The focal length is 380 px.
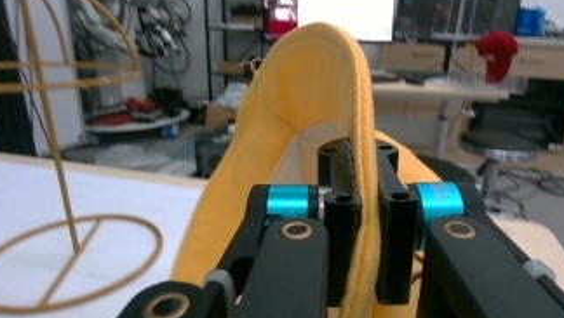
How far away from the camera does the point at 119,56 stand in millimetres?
2909

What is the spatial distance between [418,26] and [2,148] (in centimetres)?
179.7

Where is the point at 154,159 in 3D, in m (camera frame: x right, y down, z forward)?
(-0.849, -0.001, 2.615)

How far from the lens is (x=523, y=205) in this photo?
1.97 m

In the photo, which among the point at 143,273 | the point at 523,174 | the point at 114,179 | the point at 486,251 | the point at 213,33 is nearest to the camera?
the point at 486,251

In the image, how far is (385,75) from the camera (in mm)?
1695

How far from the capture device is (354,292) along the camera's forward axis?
0.253 ft

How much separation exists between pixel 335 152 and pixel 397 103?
8.664 feet

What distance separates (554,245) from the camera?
43.3 centimetres

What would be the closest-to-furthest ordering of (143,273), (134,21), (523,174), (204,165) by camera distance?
(143,273)
(204,165)
(523,174)
(134,21)

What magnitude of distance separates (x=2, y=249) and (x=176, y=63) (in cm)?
338.8

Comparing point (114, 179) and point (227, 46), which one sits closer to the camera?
point (114, 179)

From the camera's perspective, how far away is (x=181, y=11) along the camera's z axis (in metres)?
3.45

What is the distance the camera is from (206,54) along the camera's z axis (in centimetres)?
348.7

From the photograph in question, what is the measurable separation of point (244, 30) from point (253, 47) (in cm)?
23.7

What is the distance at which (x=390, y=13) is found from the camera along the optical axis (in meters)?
1.71

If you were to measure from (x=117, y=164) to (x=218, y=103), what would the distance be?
2.701 feet

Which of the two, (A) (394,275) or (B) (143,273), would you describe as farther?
(B) (143,273)

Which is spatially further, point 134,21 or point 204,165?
point 134,21

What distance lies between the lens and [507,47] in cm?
139.7

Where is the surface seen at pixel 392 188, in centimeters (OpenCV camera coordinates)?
(2.5, 0.7, 8.3)

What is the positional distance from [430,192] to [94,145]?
3097mm

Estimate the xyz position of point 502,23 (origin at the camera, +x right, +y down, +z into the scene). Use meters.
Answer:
(1.012, -0.626, 1.642)
